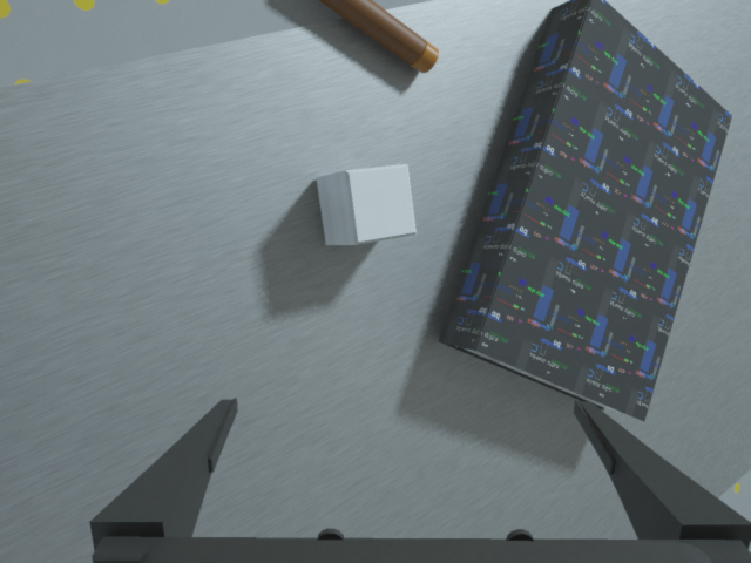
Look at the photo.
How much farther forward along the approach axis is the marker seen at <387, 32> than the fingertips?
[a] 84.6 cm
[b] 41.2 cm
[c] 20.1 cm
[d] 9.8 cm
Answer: c
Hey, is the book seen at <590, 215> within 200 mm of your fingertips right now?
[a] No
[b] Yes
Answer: a
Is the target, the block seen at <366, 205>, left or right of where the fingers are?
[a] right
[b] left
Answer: b
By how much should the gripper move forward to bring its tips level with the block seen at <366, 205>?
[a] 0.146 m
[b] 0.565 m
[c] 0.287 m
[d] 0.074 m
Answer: a
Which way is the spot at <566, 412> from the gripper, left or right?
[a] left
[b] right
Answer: b
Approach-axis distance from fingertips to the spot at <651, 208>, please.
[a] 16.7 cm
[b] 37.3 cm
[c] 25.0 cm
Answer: c
